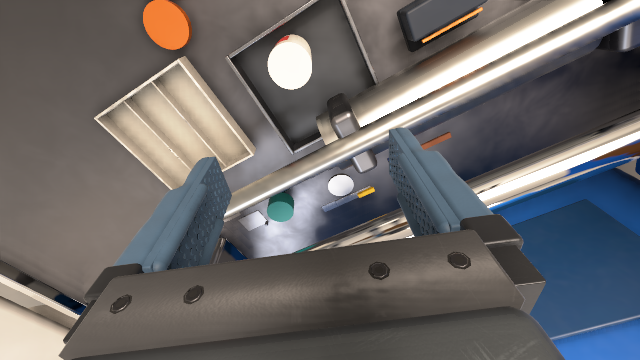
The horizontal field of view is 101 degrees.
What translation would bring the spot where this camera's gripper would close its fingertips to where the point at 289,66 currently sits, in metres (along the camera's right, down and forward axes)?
(-0.029, -0.130, 0.172)

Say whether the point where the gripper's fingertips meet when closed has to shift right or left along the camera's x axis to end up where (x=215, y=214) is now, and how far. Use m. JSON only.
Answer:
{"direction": "left", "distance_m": 0.045}

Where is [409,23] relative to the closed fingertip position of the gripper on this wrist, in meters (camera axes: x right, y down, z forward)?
(0.126, -0.196, 0.197)

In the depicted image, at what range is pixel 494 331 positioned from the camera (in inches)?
1.81

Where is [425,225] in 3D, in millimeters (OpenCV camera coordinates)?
(41, 18, 103)

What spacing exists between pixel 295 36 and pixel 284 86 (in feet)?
0.284

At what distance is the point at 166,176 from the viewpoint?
505 mm

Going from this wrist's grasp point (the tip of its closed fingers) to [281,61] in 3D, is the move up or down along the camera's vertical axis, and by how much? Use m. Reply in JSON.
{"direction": "up", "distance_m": 0.134}

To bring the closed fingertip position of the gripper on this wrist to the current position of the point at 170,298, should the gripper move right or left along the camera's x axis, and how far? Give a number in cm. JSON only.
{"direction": "left", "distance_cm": 2.6}

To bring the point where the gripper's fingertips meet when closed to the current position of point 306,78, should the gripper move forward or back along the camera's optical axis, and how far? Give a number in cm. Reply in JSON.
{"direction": "forward", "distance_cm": 18.1}

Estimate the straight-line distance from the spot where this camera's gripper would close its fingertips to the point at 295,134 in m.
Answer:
0.329

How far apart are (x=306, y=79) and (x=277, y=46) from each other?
0.050 metres

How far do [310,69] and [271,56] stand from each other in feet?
0.160

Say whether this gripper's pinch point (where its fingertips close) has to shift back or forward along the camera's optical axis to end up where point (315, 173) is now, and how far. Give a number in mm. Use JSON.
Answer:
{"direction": "forward", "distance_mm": 239}

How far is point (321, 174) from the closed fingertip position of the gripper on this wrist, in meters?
0.377

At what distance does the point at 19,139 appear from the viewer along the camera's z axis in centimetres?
46.6

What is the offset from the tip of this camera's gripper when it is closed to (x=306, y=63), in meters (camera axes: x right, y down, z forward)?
(-0.008, -0.133, 0.171)

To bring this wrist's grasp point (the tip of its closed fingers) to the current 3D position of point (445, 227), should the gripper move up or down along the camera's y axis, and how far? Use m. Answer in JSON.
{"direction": "down", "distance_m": 0.024}

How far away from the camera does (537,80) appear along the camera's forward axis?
1.456 feet

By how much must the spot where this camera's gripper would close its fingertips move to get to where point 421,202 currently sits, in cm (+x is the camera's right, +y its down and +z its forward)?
(4.5, 1.7, -5.6)
